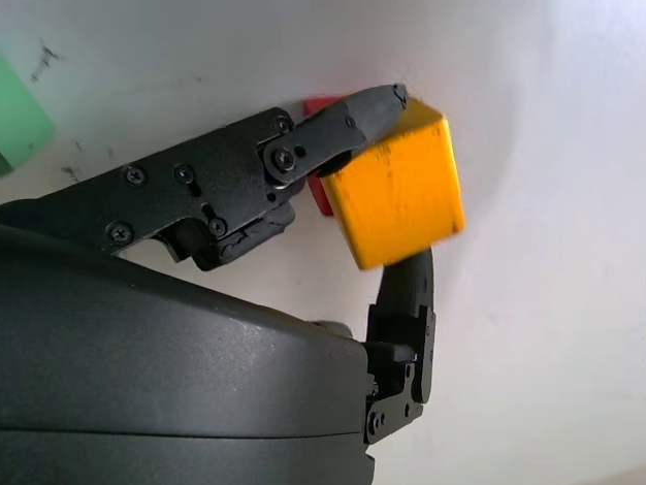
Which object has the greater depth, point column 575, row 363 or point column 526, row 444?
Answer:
point column 526, row 444
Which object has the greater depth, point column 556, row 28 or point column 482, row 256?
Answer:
point column 482, row 256
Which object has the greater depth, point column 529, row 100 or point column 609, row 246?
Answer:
point column 609, row 246
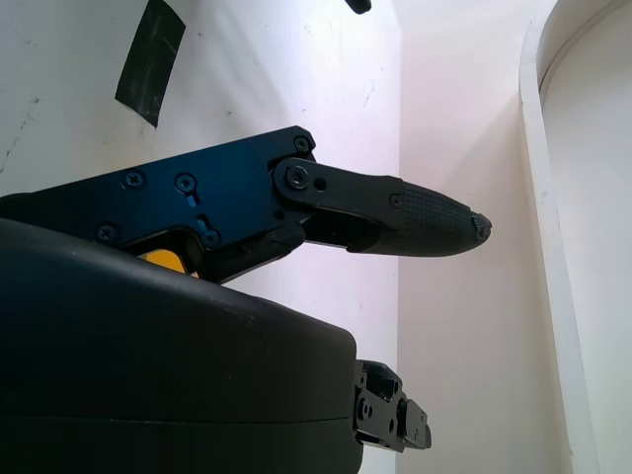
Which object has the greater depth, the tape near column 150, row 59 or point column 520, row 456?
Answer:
point column 520, row 456
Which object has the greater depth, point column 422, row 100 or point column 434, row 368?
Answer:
point column 422, row 100
